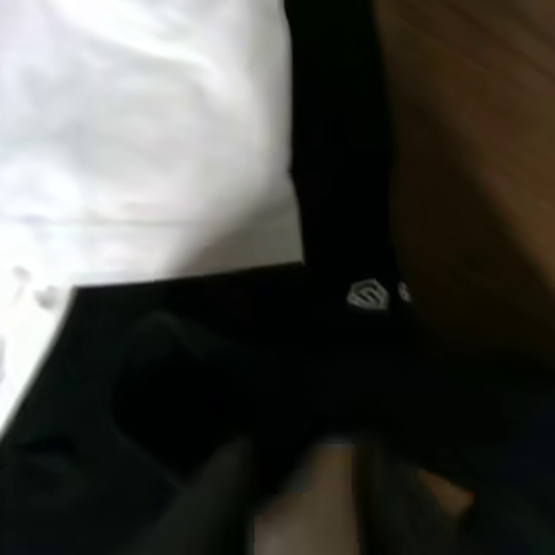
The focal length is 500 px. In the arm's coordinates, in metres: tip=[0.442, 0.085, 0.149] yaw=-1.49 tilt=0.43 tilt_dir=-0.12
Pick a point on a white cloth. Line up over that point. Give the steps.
White cloth: at (50, 133)
Where the gripper would land: (276, 339)
Error right in the picture ≈ -0.097 m
Error up in the picture ≈ 0.090 m
Picture right, in the arm's axes = (cos(yaw), sin(yaw)) = (cos(-1.49), sin(-1.49)) = (0.081, -0.997)
Picture up, in the arm's axes = (-sin(yaw), cos(yaw)) = (0.997, 0.081)
Move = error right × picture right + error up × picture up = -0.097 × (0.081, -0.997) + 0.090 × (0.997, 0.081) = (0.082, 0.104) m
New position = tip + move = (0.442, 0.085) + (0.082, 0.104) = (0.524, 0.189) m
Length of the move = √(0.082² + 0.104²) = 0.132 m
Lined up already (within 0.02 m)? 0.132 ≥ 0.02, so no
